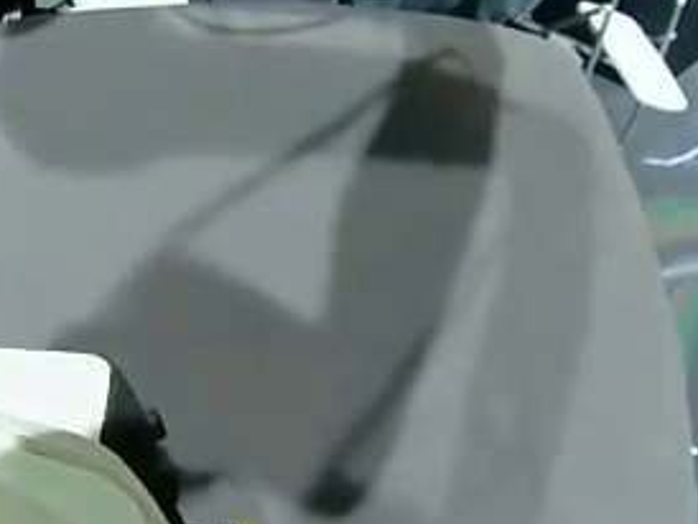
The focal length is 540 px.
Input: Need the farther of pixel (515, 59) and pixel (388, 131) from the camera. Answer in a sentence.
Output: It would be pixel (515, 59).
Input: Need depth of pixel (383, 69) from the camera. Report lengths in cm. Tell me briefly.
Output: Around 44.6 cm.
Input: How long would a straight line from pixel (515, 59) to pixel (92, 47) be? Report lengths in cm. Tell me briefly.
Output: approx 41.5 cm
Input: hey which is further back, pixel (314, 189) or pixel (286, 400)
Answer in a sentence.
Output: The farther one is pixel (314, 189).
Input: Tell me: pixel (92, 47) or pixel (464, 41), which is nearer the camera? Tell me briefly.
Output: pixel (92, 47)
